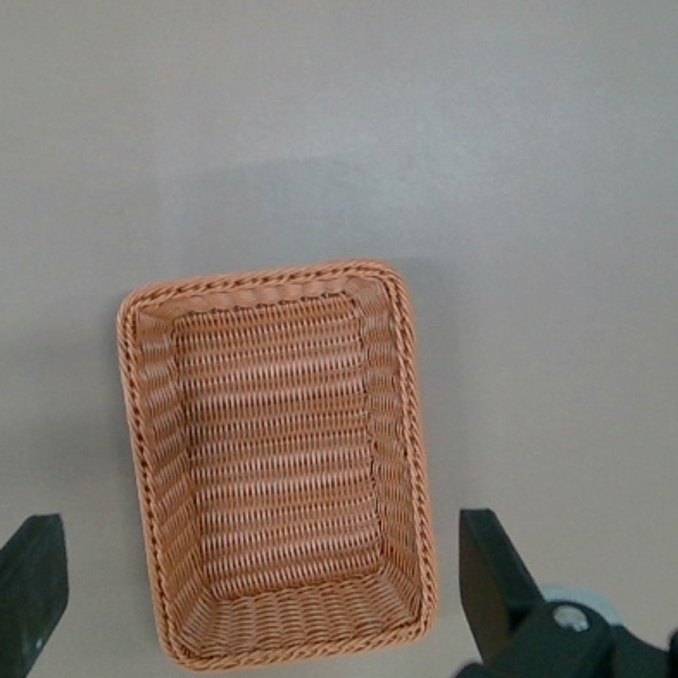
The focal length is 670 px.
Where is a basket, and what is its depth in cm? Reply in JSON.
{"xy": [271, 394], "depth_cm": 61.4}
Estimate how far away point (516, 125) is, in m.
0.61
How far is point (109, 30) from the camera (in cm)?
58.8
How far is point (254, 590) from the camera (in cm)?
62.2
